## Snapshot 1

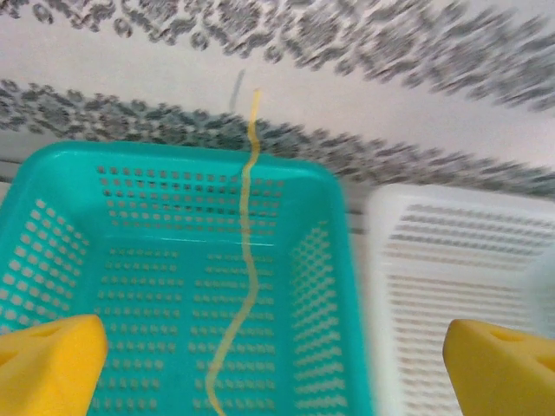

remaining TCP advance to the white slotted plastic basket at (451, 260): 24.2 centimetres
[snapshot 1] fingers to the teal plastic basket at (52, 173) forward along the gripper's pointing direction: 19.2 centimetres
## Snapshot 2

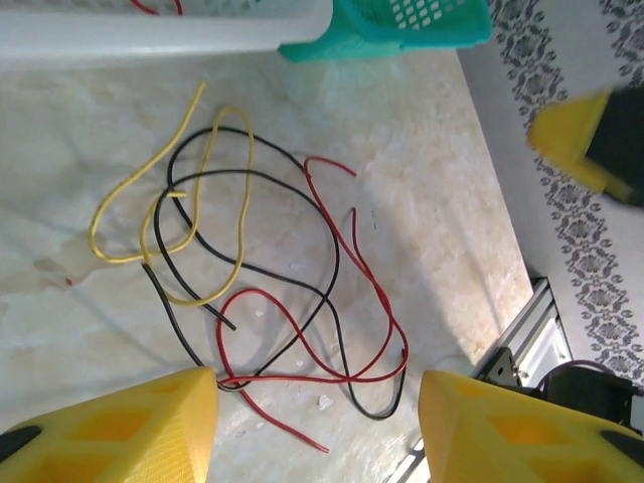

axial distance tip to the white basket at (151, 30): 12.4 centimetres
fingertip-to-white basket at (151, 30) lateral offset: left: 7.3 centimetres
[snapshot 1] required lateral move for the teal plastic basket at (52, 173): left
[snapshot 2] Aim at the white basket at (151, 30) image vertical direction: up
